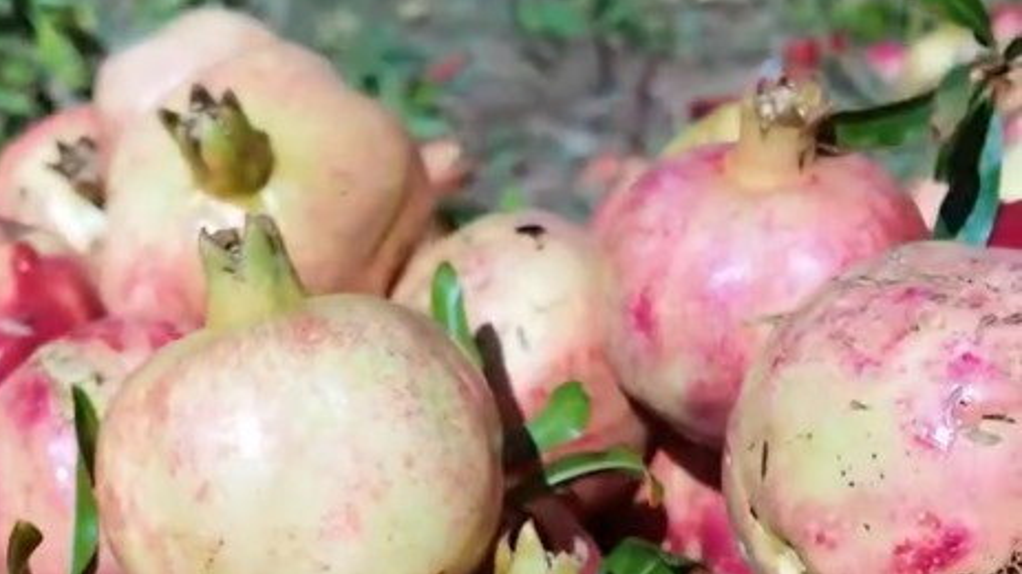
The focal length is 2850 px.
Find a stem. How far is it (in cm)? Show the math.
Pixel: (248, 274)
Edges: (241, 330), (252, 215)
Apparent size = sqrt((252 - 241)**2 + (330 - 215)**2) = 116 px
Actual size ~ 2.2 cm
Distance from the camera = focal length * actual size / apparent size = 2850 * 2.2 / 116 = 54.1 cm
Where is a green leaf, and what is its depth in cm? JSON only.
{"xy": [80, 539], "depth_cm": 56.3}
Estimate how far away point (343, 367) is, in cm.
52.5
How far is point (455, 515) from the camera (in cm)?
53.0
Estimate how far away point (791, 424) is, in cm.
50.7
